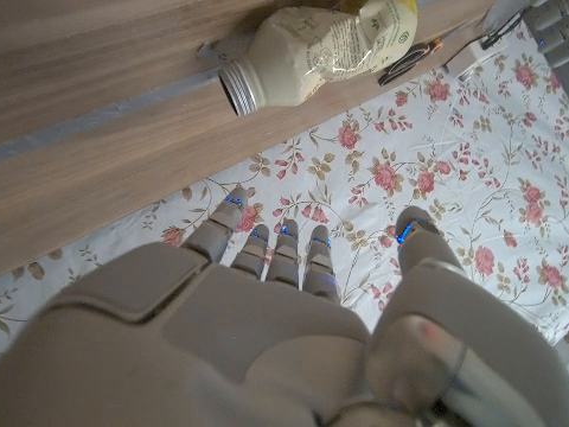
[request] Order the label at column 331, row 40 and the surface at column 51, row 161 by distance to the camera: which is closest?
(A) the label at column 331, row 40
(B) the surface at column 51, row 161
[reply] (A) the label at column 331, row 40
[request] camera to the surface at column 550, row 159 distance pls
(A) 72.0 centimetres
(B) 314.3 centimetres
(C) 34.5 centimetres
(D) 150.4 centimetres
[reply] (A) 72.0 centimetres
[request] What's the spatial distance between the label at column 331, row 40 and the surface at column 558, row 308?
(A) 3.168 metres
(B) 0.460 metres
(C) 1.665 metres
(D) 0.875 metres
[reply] (D) 0.875 metres
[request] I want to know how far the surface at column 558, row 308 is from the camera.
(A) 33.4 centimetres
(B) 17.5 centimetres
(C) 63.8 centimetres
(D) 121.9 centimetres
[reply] (C) 63.8 centimetres
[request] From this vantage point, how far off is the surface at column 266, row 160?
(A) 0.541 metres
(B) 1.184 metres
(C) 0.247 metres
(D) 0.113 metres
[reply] (A) 0.541 metres
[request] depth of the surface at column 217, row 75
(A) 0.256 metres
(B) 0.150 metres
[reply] (A) 0.256 metres
